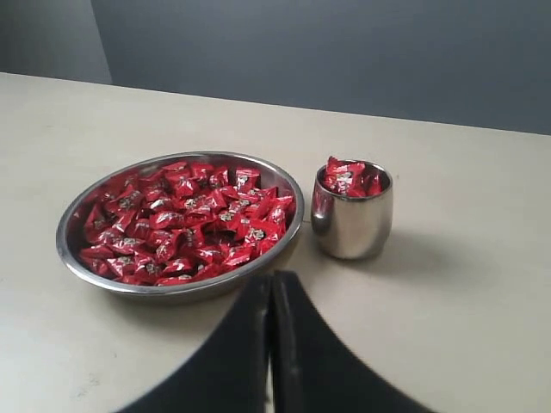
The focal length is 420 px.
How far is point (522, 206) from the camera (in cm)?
45.8
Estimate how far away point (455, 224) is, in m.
0.437
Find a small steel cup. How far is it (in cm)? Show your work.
Position in the image: (351, 226)
Edges: (311, 209), (392, 209)
Size in the image = 392 - 311 = 81 px
Physical size: about 7.1 cm
Depth = focal length * physical size / size in the image = 420 * 7.1 / 81 = 36.8 cm
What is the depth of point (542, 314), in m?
0.337
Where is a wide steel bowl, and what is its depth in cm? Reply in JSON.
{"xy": [73, 264], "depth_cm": 34.8}
